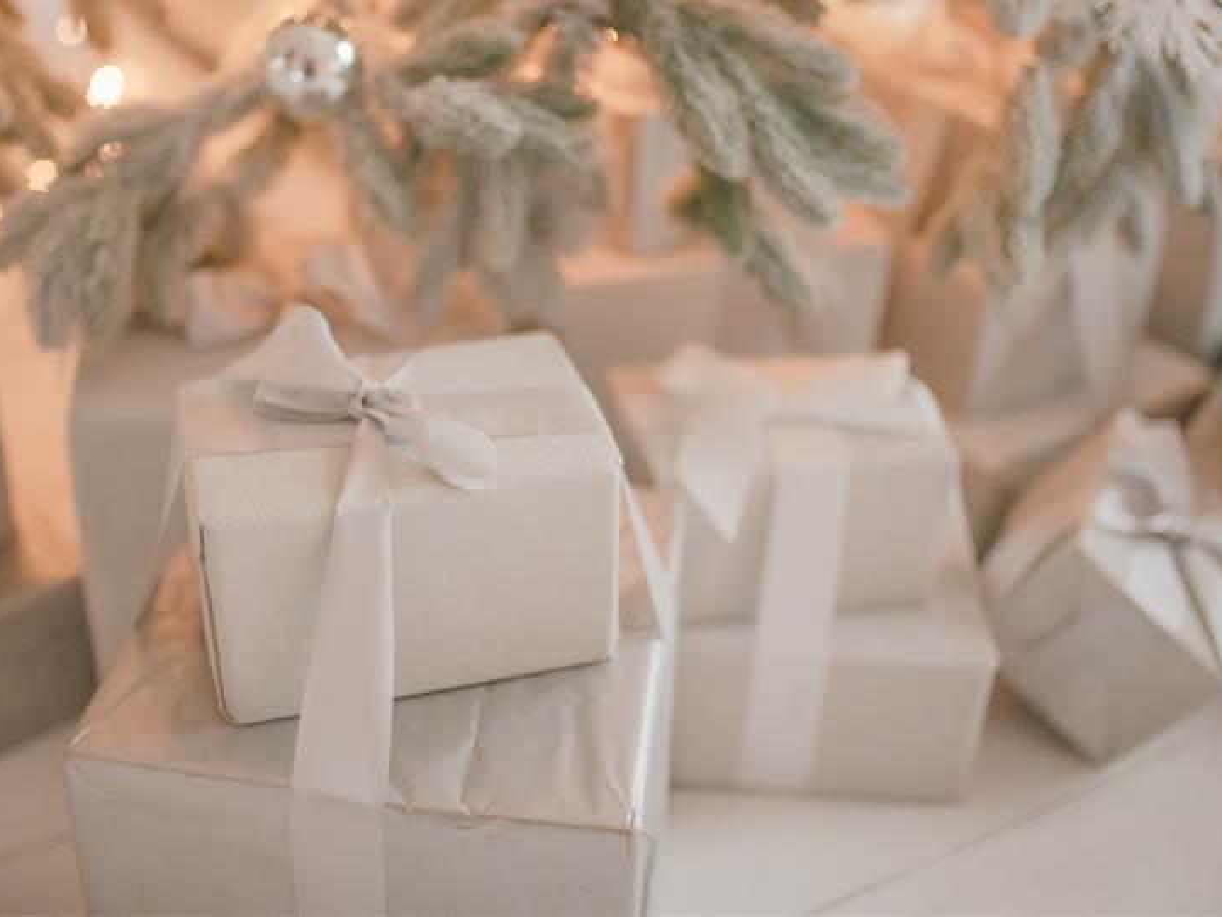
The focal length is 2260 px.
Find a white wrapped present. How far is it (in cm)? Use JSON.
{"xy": [394, 528], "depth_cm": 109.0}
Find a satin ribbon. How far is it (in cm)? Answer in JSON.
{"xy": [791, 511], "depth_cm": 132.5}
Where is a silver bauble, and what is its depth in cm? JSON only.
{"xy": [309, 65], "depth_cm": 128.4}
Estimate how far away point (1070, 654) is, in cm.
139.2
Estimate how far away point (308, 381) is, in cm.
113.7
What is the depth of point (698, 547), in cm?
133.3
